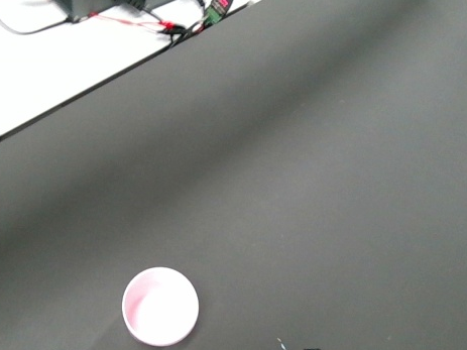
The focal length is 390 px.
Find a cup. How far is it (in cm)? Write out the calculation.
Pixel: (160, 307)
Edges: (160, 267), (160, 346)
Apparent span = 346 - 267 = 79 px
Physical span ≈ 8.9 cm
Depth = focal length * physical span / apparent span = 390 * 8.9 / 79 = 43.9 cm
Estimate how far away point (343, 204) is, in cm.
60.7
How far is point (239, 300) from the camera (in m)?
0.50
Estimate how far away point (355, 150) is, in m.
0.66
